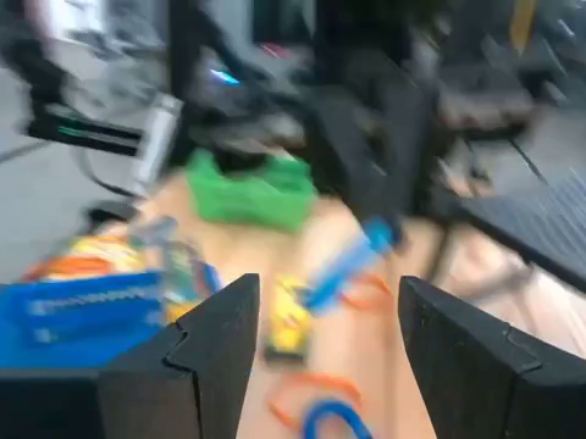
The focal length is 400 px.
distance camera pixel (x=109, y=293)
[1] 0.541 metres [2] 0.938 metres [3] 0.312 metres [4] 1.625 metres

[3]

Out of pixel (x=231, y=326) and pixel (x=60, y=274), which is closer in?
[1] pixel (x=231, y=326) [2] pixel (x=60, y=274)

[1]

Tell which is farther away: pixel (x=405, y=100) or pixel (x=275, y=410).
[1] pixel (x=275, y=410) [2] pixel (x=405, y=100)

[1]

Kindly provide the distance between pixel (x=405, y=100) and pixel (x=275, y=410).
[1] 0.330 metres [2] 0.232 metres [3] 0.163 metres [4] 0.115 metres

[2]

Please give distance of pixel (x=120, y=33) from pixel (x=231, y=326).
[1] 2.468 metres [2] 6.410 metres [3] 3.978 metres

[3]

Estimate the distance between the camera and pixel (x=167, y=200).
[1] 0.100 metres [2] 0.175 metres [3] 0.306 metres [4] 0.536 metres

[4]

Say the depth of pixel (x=120, y=33).
[1] 7.403 metres [2] 3.401 metres [3] 35.078 metres [4] 16.115 metres

[2]

